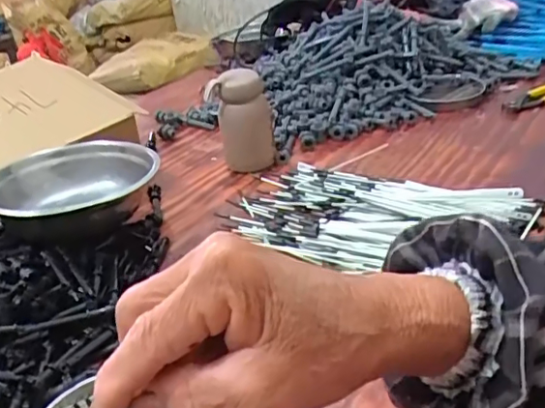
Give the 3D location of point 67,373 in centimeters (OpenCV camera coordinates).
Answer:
(-18.3, 15.2, 49.7)

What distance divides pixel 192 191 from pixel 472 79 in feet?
1.725

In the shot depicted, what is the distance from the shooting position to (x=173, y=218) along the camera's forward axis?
754mm

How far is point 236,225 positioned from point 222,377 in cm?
40.9

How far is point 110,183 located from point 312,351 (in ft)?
1.984

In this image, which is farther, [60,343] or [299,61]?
[299,61]

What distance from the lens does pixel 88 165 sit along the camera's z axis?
76.4 centimetres

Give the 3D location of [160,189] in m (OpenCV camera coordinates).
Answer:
(-0.164, -0.022, 0.819)

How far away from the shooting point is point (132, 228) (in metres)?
0.719

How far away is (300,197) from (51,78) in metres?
0.518

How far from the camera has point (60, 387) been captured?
1.608 ft

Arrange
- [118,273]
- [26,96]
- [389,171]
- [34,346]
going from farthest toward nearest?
[26,96]
[389,171]
[118,273]
[34,346]

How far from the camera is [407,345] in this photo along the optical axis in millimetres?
234

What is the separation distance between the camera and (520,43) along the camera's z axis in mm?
1071

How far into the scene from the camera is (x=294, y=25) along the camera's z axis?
4.481ft

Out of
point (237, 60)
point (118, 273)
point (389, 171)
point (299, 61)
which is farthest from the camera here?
point (237, 60)

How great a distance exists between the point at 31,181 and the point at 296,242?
36.6 centimetres

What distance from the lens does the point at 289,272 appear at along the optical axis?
222mm

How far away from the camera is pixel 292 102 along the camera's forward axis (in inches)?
38.47

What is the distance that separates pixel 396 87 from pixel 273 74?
0.224 m

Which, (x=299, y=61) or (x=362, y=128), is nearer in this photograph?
(x=362, y=128)

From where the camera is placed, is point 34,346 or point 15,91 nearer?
point 34,346

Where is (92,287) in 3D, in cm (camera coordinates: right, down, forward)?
(-19.0, 8.8, 58.8)
